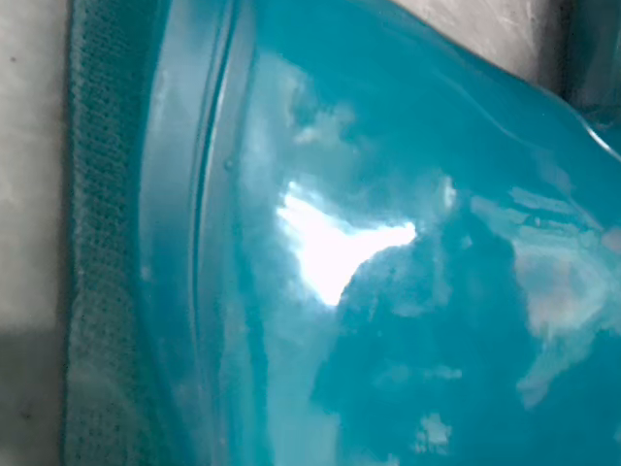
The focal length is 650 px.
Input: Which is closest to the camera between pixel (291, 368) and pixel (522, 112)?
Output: Pixel (291, 368).
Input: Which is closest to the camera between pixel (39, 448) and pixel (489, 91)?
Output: Pixel (39, 448).
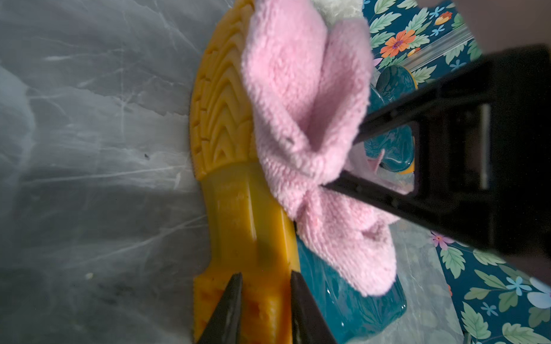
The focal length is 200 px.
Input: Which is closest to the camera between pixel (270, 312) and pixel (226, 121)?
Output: Pixel (270, 312).
